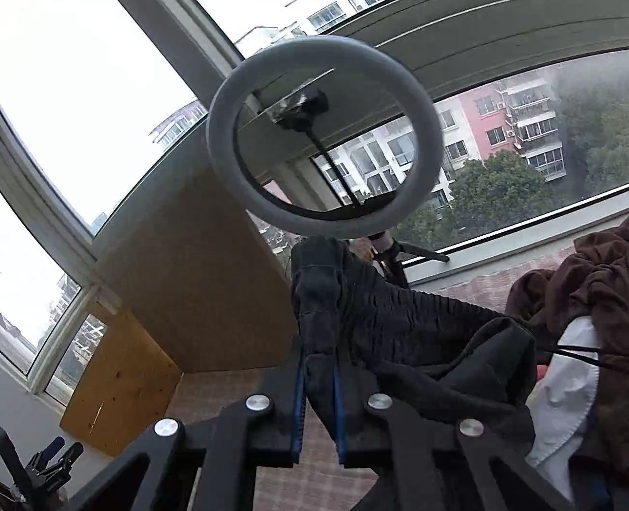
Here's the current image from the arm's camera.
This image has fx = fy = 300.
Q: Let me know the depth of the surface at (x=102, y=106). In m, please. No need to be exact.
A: Roughly 0.44 m from the viewpoint.
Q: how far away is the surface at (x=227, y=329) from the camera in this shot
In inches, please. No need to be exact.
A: It's 24 in away.
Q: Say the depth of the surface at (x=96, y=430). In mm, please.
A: That's 534 mm.
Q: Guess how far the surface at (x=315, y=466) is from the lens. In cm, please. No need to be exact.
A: 39 cm.
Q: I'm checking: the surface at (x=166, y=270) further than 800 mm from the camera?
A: no
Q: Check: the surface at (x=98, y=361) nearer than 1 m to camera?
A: yes
